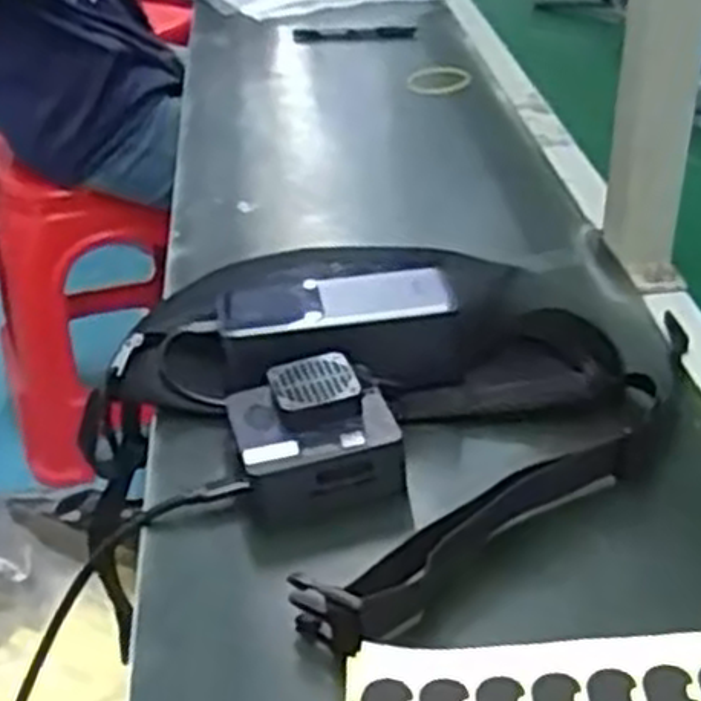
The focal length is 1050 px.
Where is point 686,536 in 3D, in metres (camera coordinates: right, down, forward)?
(0.158, 0.087, 0.479)

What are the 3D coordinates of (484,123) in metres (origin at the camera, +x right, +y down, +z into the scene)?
(0.127, -0.210, 1.017)

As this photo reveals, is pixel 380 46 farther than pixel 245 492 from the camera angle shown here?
Yes

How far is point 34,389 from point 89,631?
3.563 feet

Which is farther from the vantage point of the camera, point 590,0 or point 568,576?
point 590,0

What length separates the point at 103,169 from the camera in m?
1.61

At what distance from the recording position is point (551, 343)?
0.58 m

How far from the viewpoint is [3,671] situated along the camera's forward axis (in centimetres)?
79.0

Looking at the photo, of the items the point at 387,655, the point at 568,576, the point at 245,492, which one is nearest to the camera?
the point at 387,655

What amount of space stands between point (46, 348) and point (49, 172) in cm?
31.7

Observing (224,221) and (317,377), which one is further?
(224,221)

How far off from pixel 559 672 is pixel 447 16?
41.75 inches

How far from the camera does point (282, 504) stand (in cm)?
52.5

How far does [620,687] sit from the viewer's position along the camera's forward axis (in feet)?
1.28

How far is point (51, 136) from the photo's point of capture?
5.299 feet

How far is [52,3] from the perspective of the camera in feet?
5.02

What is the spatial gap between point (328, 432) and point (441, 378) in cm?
9.7

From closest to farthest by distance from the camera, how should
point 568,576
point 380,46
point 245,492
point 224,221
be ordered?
point 568,576, point 245,492, point 224,221, point 380,46

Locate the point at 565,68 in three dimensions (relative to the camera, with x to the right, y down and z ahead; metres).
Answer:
(0.284, -0.365, 1.420)

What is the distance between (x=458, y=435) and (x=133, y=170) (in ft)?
3.74

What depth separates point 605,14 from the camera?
1.32 m

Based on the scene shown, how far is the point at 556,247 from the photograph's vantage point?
2.447ft

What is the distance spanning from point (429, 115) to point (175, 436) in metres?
0.58
